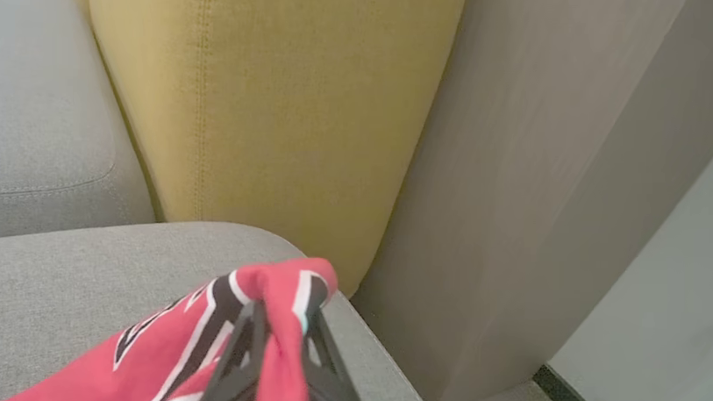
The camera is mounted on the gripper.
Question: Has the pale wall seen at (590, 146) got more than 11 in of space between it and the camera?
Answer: yes

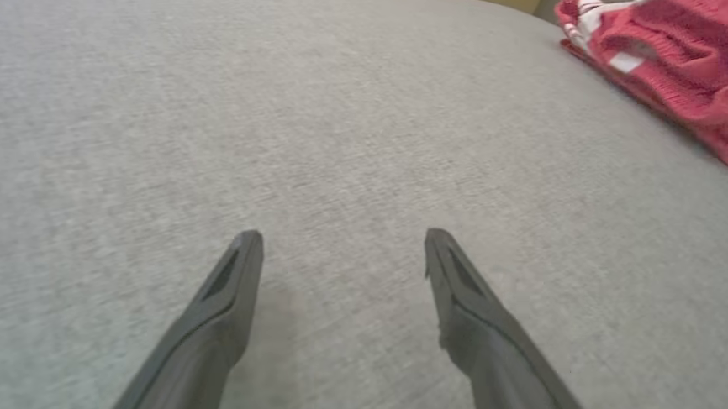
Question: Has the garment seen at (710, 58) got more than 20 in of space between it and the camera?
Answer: no

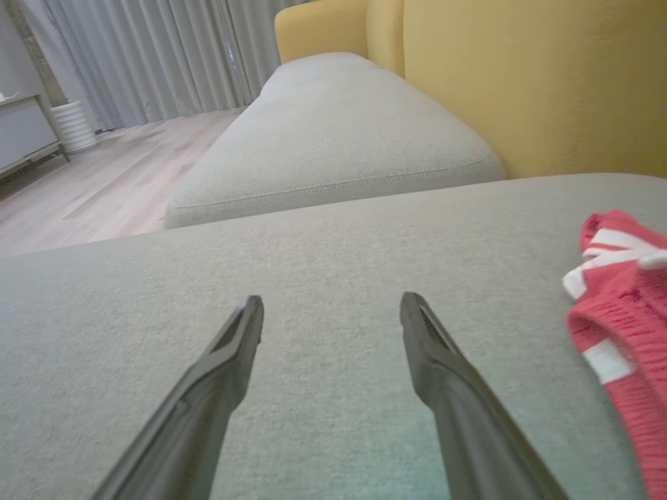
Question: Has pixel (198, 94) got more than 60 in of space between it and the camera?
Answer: yes

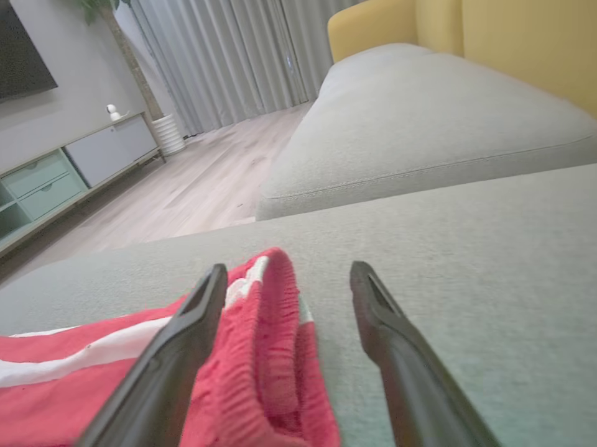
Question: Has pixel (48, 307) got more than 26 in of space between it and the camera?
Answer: no

